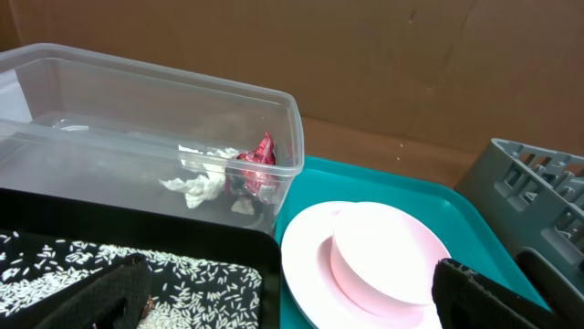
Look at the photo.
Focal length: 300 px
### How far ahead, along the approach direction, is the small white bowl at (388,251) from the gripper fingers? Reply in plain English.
Along the tool axis, the small white bowl sits beyond the tool tip by 15.0 cm.

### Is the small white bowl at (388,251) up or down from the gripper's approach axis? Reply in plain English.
In the gripper's own frame, pointing straight at the small white bowl at (388,251) requires the gripper to move down.

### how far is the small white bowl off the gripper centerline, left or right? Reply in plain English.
Measured sideways from the fingers, the position of the small white bowl is 9.2 cm right.

